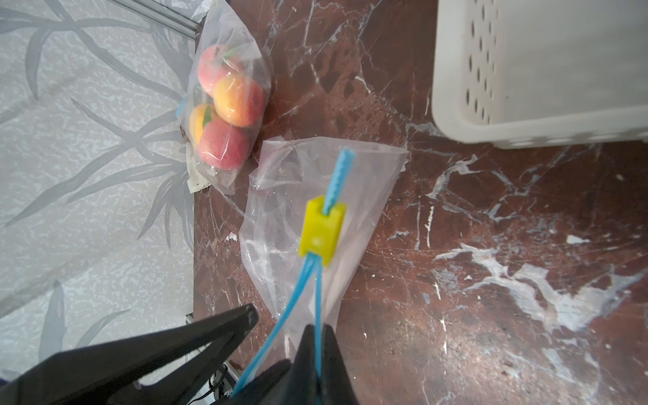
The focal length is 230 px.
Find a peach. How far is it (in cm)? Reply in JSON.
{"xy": [223, 146], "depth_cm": 33.3}
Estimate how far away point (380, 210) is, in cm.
21.8
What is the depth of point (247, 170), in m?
0.399
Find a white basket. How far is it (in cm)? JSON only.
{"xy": [541, 66], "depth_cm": 14.0}
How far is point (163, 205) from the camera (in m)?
0.590
